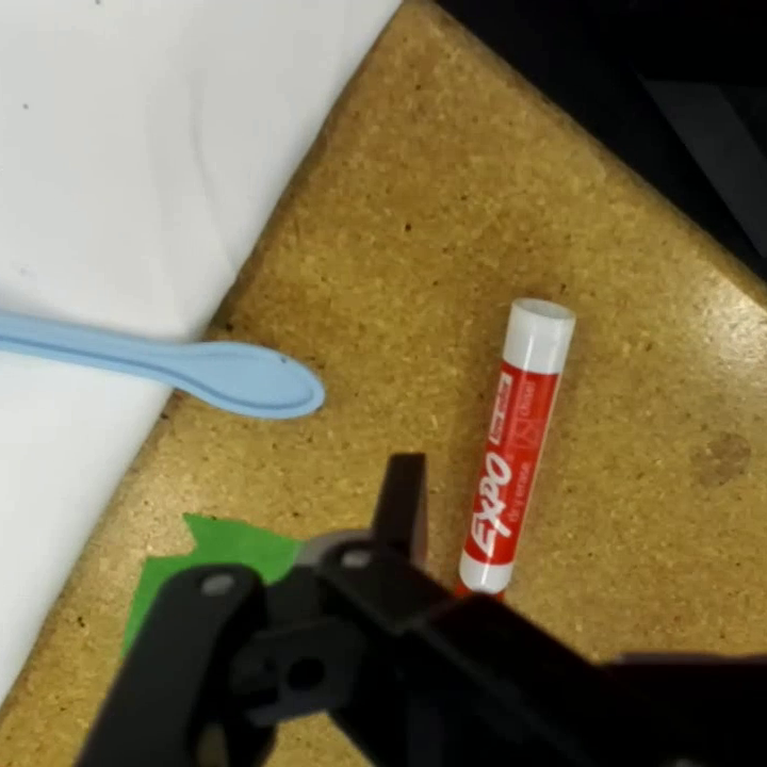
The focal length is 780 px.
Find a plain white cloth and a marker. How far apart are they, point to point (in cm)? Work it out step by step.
Plain white cloth: at (64, 142), depth ≈ 18.5 cm
Marker: at (542, 321), depth ≈ 20.2 cm
Difference in the image plane ≈ 12.1 cm
Depth difference = 20.2 − 18.5 = 1.7 cm
Straight-line distance = √(difference in the image plane² + depth difference²) = √(12.1² + 1.7²) = 12.2 cm
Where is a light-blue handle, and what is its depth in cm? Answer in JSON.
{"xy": [239, 376], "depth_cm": 19.9}
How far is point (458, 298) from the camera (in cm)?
21.2
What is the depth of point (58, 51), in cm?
17.7
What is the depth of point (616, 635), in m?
0.267
